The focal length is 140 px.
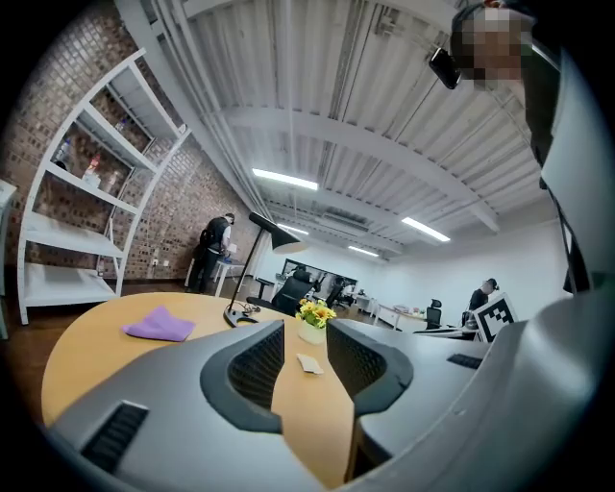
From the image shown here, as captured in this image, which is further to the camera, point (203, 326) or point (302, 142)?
point (302, 142)

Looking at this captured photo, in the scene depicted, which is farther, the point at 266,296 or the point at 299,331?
the point at 266,296

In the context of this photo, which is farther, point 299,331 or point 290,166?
point 290,166

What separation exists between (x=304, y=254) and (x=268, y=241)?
1416 mm

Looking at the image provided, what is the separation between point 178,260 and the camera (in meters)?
2.112

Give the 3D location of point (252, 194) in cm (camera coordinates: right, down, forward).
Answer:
(-142.4, -133.3, 358.0)

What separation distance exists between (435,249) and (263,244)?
5.601 metres

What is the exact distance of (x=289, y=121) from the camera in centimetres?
137.7

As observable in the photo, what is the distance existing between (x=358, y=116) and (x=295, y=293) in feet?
8.251

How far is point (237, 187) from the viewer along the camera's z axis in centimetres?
328.9

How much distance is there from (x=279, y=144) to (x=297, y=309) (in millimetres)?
2839

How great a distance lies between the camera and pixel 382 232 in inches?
171.23

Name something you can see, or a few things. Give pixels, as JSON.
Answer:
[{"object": "cloth", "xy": [159, 325]}]

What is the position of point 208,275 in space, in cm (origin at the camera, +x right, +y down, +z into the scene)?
(-168.6, 51.8, 219.3)

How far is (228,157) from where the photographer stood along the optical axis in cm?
224.3

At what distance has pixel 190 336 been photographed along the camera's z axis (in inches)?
12.47

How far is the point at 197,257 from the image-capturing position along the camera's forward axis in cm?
209.1

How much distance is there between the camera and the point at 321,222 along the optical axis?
14.221 feet
